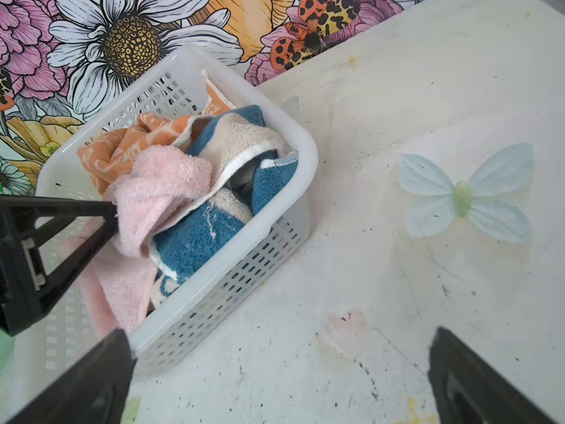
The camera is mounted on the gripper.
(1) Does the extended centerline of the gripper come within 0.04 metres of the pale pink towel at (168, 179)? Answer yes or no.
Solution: No.
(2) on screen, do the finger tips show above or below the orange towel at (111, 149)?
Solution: Below.
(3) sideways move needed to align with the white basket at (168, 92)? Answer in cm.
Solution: Left 15.9 centimetres.
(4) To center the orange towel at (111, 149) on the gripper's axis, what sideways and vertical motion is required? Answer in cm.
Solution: Left 19.4 centimetres / down 5.2 centimetres.
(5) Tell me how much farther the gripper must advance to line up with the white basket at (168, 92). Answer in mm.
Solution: 389 millimetres.
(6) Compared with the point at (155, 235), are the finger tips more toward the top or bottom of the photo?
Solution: Bottom.
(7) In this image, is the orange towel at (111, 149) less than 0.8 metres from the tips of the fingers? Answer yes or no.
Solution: Yes.
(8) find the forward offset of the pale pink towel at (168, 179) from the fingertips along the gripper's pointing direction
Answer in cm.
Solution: 11.3 centimetres.
